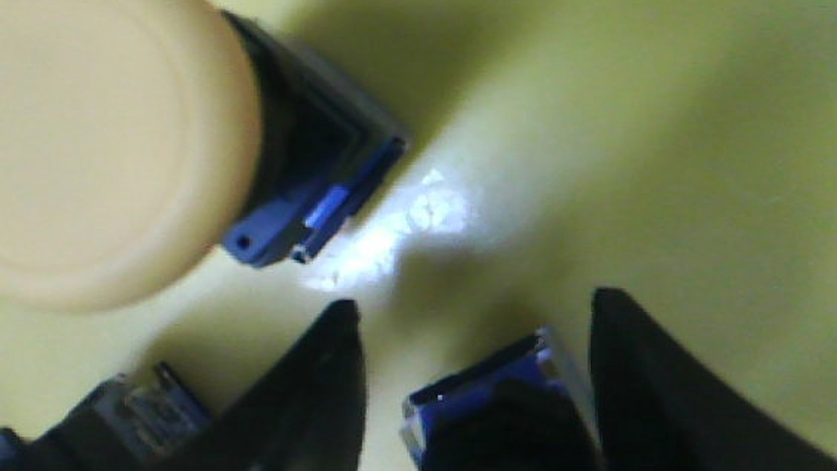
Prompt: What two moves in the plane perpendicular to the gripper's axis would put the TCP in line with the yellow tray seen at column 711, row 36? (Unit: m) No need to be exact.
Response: 0.04 right and 0.04 up

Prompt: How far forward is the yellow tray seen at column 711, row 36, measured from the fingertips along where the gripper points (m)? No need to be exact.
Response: 0.04

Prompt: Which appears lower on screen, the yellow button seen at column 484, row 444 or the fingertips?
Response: the yellow button seen at column 484, row 444

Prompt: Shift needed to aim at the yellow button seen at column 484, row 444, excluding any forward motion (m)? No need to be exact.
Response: 0.00 left and 0.01 down

